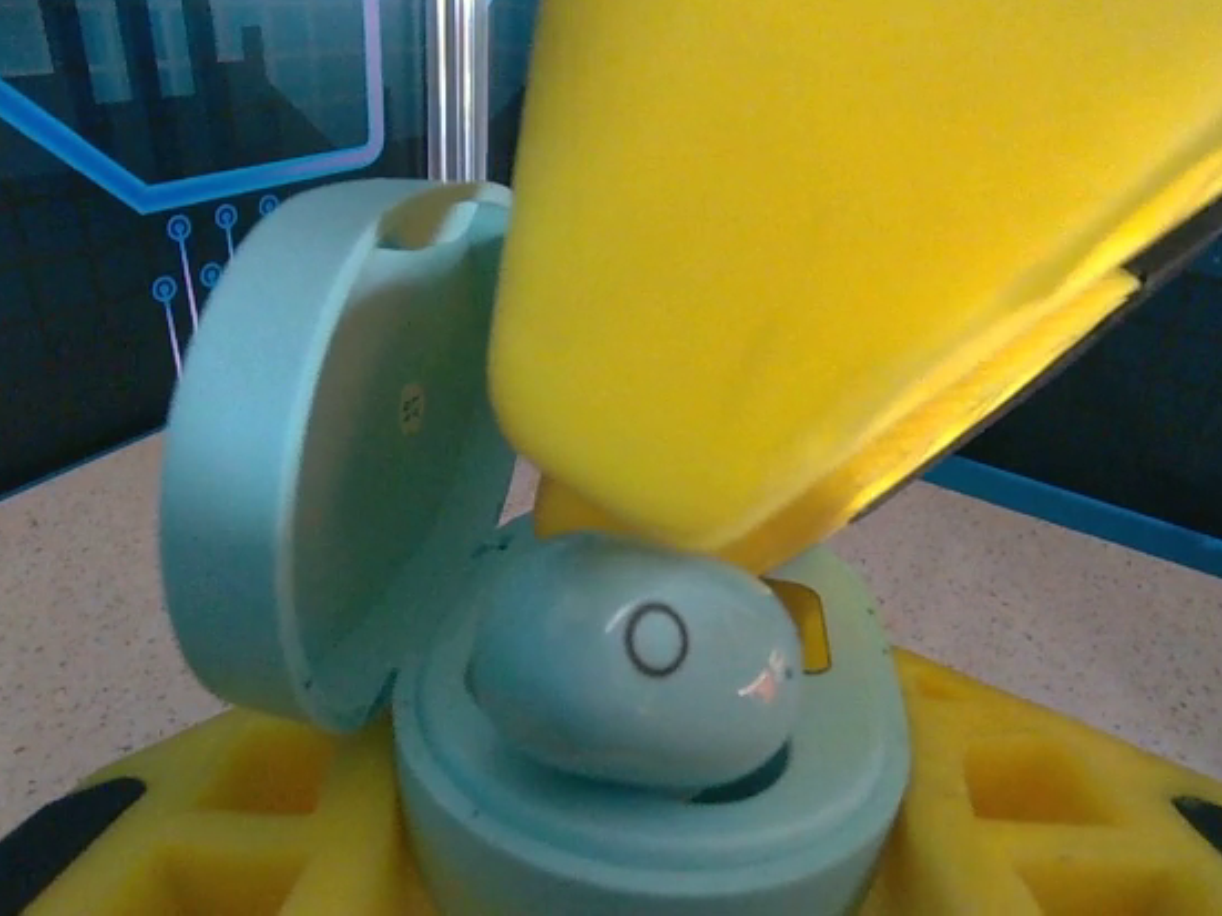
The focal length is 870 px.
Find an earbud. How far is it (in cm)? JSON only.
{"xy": [637, 666], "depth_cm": 4.7}
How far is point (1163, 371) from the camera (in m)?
0.566
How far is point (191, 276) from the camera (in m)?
0.603
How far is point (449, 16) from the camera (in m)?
0.712
